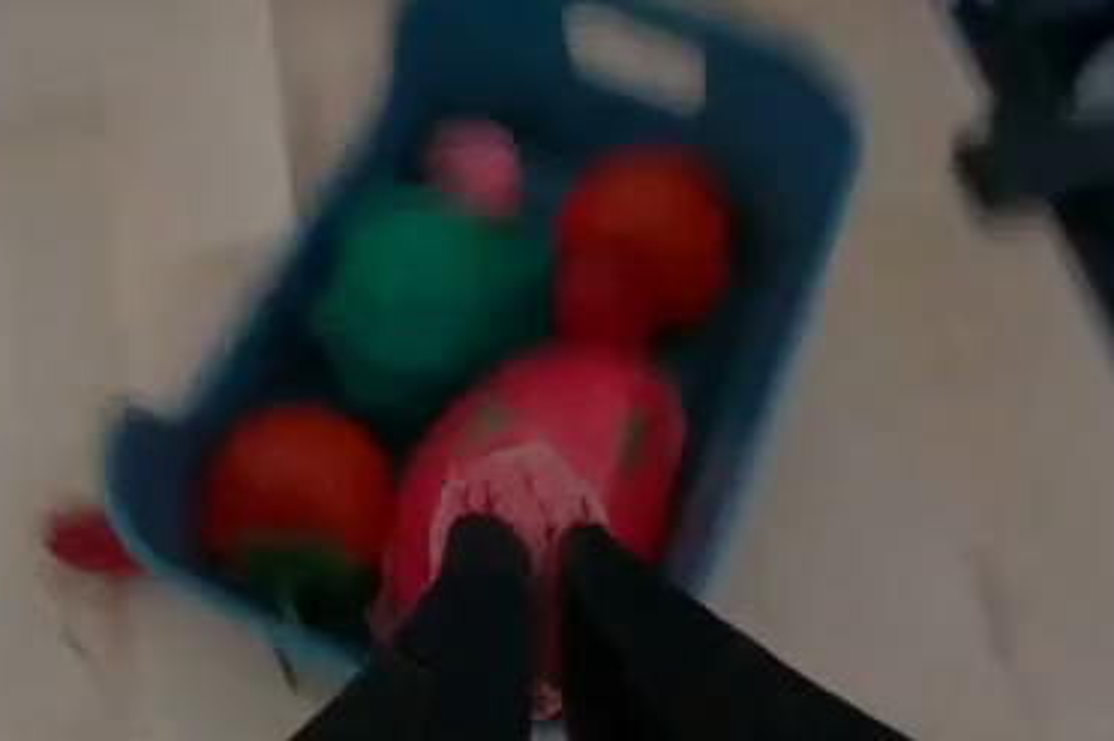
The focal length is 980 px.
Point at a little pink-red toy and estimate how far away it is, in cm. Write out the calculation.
Position in the image: (472, 151)
Opposite edges: (427, 169), (520, 169)
Span in pixels = 520 − 427 = 93 px
Actual span ≈ 2.3 cm
Depth = focal length × actual span ÷ span in pixels = 980 × 2.3 ÷ 93 = 24.2 cm
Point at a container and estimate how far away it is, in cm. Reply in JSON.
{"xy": [544, 46], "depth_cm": 22.8}
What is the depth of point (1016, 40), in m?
0.276
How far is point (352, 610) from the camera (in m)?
0.190
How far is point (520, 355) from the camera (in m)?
0.207
